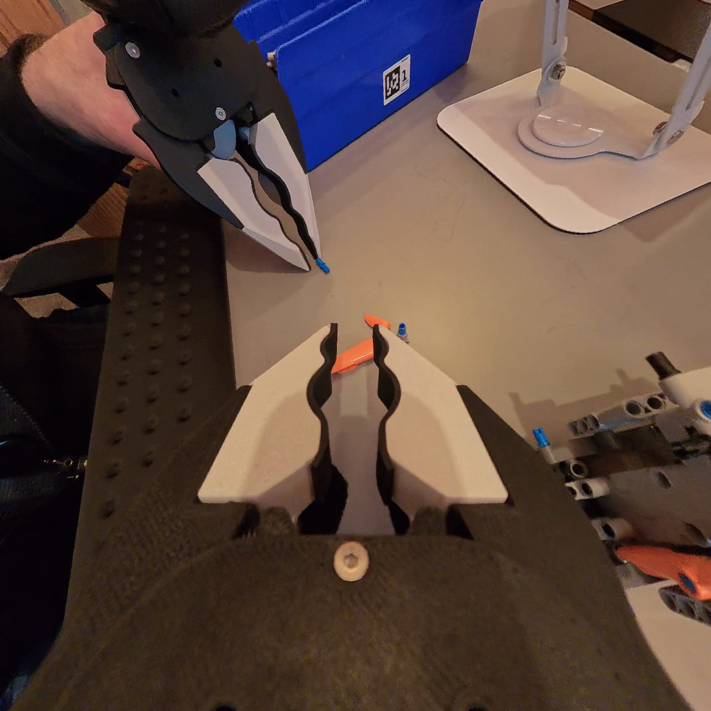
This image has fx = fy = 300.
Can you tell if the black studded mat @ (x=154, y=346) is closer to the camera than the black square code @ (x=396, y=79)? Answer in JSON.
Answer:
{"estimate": true}
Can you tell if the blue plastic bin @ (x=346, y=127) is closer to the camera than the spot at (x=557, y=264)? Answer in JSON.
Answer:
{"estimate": false}
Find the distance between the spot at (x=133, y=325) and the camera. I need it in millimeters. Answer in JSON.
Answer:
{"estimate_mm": 237}
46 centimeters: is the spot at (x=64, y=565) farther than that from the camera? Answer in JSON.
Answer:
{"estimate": false}
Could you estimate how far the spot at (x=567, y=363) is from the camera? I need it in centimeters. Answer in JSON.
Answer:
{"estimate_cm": 19.4}
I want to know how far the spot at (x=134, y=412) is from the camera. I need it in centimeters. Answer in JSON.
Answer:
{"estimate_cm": 20.3}
